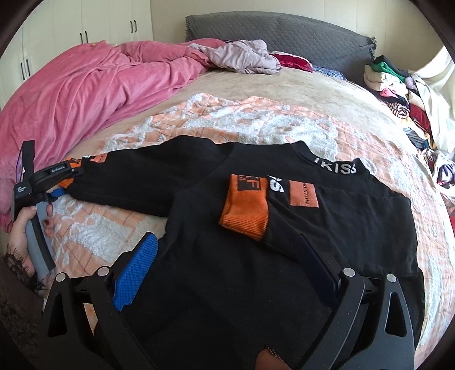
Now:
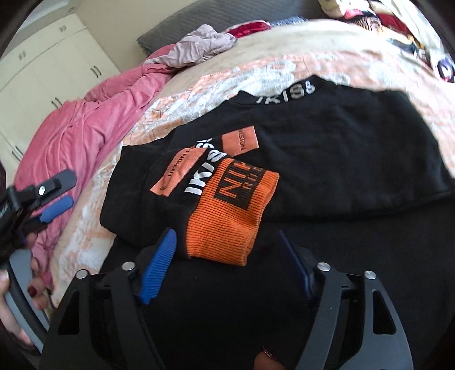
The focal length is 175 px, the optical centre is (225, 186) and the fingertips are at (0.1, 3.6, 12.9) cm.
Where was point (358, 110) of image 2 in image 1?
[379, 204]
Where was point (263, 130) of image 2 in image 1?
[320, 192]
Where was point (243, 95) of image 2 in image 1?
[304, 147]
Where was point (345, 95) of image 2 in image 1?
[373, 187]
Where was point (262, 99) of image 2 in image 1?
[319, 161]
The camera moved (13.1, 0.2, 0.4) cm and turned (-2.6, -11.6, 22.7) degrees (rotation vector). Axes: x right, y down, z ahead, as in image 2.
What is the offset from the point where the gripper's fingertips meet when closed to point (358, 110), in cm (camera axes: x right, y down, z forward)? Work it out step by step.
In image 1: (379, 204)
Lens distortion: too large to triangulate
Estimated depth ≈ 15.1 cm
Right of the camera ≈ 16.0 cm
Down from the camera ≈ -9.2 cm
Offset = (right, down, depth) − fingertips = (16.0, -9.2, 15.1) − (0.1, 3.6, 12.9) = (15.9, -12.8, 2.2) cm
Between the fingers? no
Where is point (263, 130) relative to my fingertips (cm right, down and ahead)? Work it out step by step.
In image 1: (320, 192)
Lens distortion: too large to triangulate
Estimated depth ≈ 19.8 cm
Right of the camera ≈ 4.4 cm
Down from the camera ≈ -6.7 cm
Offset = (right, down, depth) − fingertips = (4.4, -6.7, 19.8) − (0.1, 3.6, 12.9) = (4.3, -10.3, 6.9) cm
Between the fingers? no
